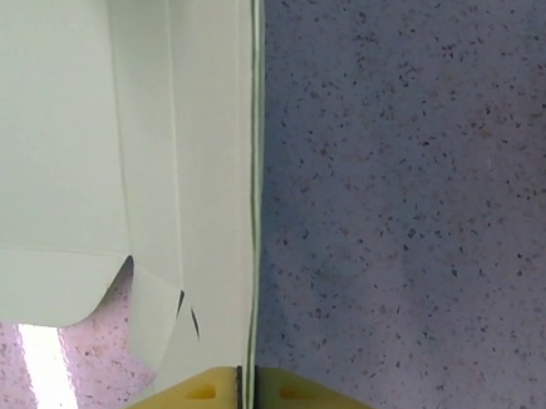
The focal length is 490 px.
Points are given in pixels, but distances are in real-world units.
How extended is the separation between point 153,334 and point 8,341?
0.078 m

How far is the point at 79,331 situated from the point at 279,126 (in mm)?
145

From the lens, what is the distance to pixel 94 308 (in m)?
0.243

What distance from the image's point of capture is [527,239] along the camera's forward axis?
0.806 ft

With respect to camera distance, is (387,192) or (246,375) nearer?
(246,375)

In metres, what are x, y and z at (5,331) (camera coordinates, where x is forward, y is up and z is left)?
(0.243, -0.066, 0.138)

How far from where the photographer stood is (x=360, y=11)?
0.250 metres

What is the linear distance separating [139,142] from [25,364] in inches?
5.11

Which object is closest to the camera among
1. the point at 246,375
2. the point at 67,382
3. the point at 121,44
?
the point at 246,375

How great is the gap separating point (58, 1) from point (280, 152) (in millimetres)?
124

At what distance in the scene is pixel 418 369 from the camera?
243mm

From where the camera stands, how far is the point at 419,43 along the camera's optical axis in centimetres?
24.9

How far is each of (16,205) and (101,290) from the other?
60 millimetres

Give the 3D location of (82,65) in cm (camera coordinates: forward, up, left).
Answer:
(22.3, 6.4, 8.9)

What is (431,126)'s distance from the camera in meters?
0.248

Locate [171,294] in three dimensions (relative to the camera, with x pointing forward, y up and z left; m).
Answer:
(0.232, -0.043, 0.049)

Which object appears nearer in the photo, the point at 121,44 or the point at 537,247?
the point at 121,44

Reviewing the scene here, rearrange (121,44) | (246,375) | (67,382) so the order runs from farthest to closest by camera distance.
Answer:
(67,382)
(121,44)
(246,375)

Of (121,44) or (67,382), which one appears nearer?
(121,44)

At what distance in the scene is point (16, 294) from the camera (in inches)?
9.54

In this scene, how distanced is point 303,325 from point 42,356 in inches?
5.28

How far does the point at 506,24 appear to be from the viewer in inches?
9.82

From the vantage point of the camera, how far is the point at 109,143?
230 mm
